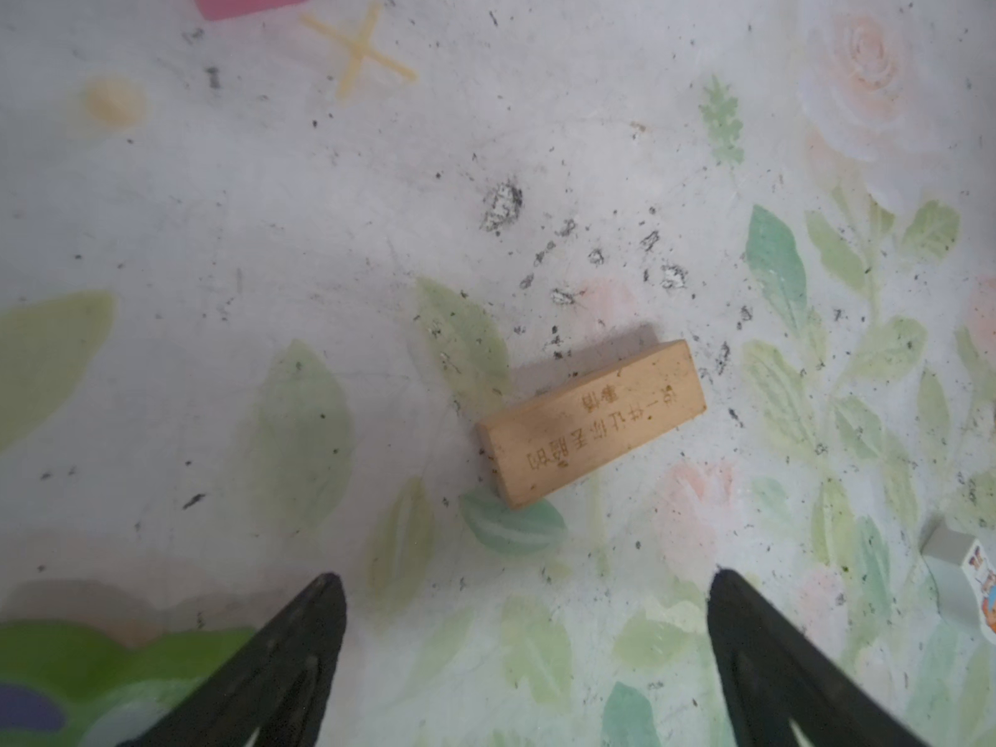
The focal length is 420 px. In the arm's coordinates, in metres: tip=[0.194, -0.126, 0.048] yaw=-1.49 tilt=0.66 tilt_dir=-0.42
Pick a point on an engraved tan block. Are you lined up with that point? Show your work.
Engraved tan block: pixel (593, 424)
Spot straight below the gripper: (483, 548)
Gap right in the picture ≈ 0.031 m
Gap up in the picture ≈ 0.036 m
Picture right, in the arm's axes = (cos(yaw), sin(yaw)) = (cos(-1.49), sin(-1.49)) = (0.081, -0.997)
Picture up, in the arm's axes = (-sin(yaw), cos(yaw)) = (0.997, 0.081)
Move = gap right × picture right + gap up × picture up = 0.031 × (0.081, -0.997) + 0.036 × (0.997, 0.081) = (0.038, -0.028) m
Target = tip + move = (0.194, -0.126) + (0.038, -0.028) = (0.232, -0.154) m
Length of the move = √(0.038² + (-0.028)²) = 0.047 m
Lined up (within 0.02 m)? 0.047 ≥ 0.02, so no
